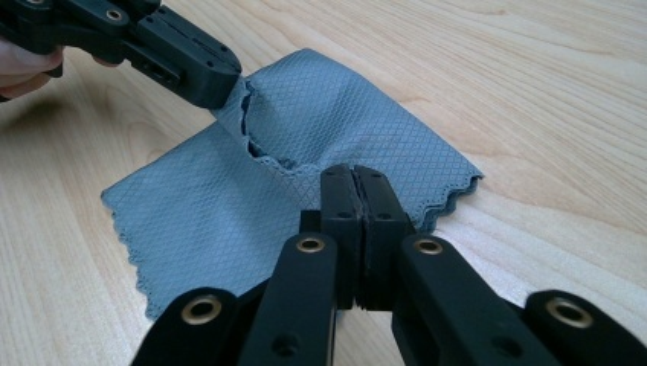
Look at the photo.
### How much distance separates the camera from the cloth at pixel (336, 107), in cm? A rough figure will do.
16 centimetres.

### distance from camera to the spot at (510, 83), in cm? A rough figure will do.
18 centimetres.

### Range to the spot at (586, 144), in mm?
152 millimetres.

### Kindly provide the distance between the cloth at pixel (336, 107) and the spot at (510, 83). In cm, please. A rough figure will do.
10 centimetres.

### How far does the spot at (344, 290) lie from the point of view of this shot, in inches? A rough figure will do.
3 inches.

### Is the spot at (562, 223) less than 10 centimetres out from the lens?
No.

